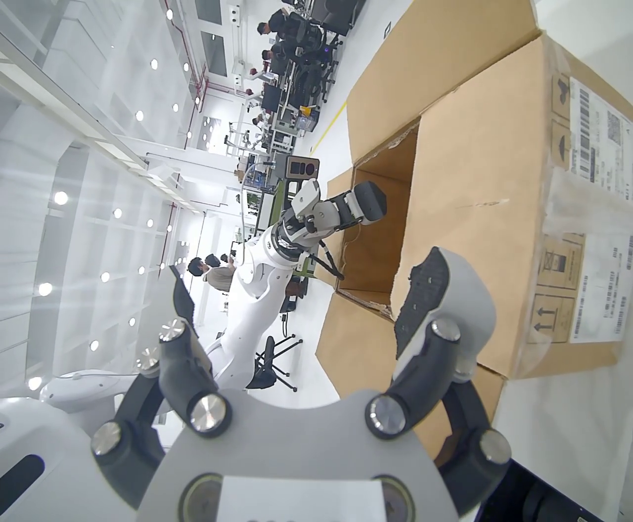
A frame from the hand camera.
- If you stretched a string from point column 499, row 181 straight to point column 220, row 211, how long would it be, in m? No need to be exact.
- roughly 7.04 metres
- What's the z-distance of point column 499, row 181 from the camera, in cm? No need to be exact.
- It's about 16 centimetres away.
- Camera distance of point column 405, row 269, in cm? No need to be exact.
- Looks like 24 centimetres.
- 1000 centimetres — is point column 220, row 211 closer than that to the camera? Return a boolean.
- true
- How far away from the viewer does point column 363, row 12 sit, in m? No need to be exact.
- 3.03 metres, roughly.
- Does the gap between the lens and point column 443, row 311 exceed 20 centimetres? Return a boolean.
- false
